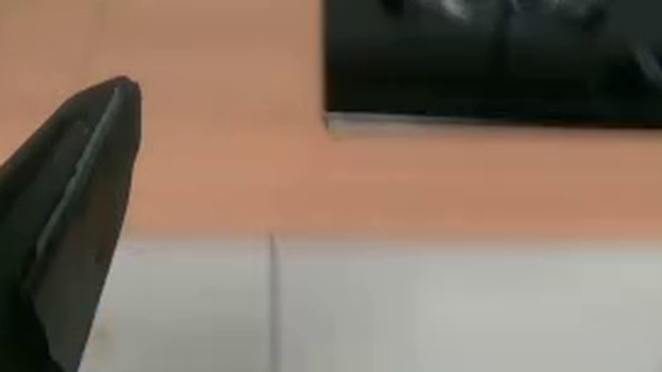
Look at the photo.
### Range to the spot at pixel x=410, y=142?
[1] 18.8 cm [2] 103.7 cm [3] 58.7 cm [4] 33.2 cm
3

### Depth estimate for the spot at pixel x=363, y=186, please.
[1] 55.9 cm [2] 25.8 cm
1

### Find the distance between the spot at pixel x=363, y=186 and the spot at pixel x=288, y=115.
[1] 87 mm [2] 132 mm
1

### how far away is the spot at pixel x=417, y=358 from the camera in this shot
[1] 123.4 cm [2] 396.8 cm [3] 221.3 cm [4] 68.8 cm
4

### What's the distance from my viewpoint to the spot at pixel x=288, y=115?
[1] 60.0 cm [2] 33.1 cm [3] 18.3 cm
1

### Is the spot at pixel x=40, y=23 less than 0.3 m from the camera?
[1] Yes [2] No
2

